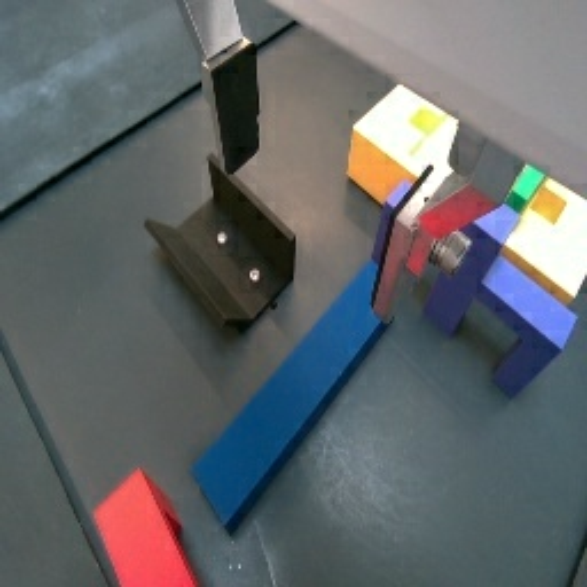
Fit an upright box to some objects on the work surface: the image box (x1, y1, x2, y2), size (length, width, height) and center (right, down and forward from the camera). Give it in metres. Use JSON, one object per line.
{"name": "purple plastic block", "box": [477, 257, 578, 397], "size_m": [0.063, 0.032, 0.068], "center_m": [0.176, 0.024, 0.298]}
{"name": "black metal bracket", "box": [144, 156, 296, 328], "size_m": [0.119, 0.087, 0.049], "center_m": [-0.071, -0.032, 0.342]}

